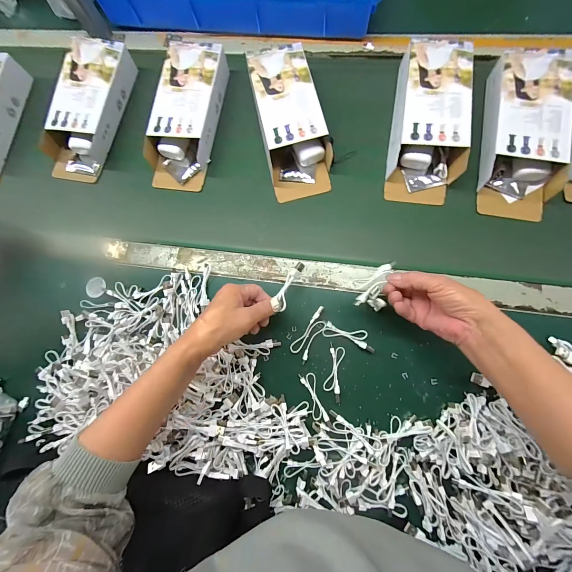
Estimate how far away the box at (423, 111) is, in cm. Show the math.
Edges: (442, 38), (424, 205)
Actual span ≈ 26.9 cm
Span in pixels = √((442 − 424)² + (205 − 38)²) = 168 px
Focal length ≈ 270 px
Depth = focal length × actual span / span in pixels = 270 × 26.9 / 168 = 43.2 cm
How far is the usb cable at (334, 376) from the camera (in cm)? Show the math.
Edges: (342, 346), (336, 402)
Actual span ≈ 8.0 cm
Span in pixels = √((342 − 336)² + (402 − 346)²) = 56 px
Depth = focal length × actual span / span in pixels = 270 × 8.0 / 56 = 38.6 cm
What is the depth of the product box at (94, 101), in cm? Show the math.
Edges: (108, 40), (66, 179)
Actual span ≈ 26.4 cm
Span in pixels = √((108 − 66)² + (179 − 40)²) = 145 px
Depth = focal length × actual span / span in pixels = 270 × 26.4 / 145 = 49.2 cm
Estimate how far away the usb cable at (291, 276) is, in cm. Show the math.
Edges: (299, 261), (274, 313)
Actual span ≈ 7.8 cm
Span in pixels = √((299 − 274)² + (313 − 261)²) = 58 px
Depth = focal length × actual span / span in pixels = 270 × 7.8 / 58 = 36.3 cm
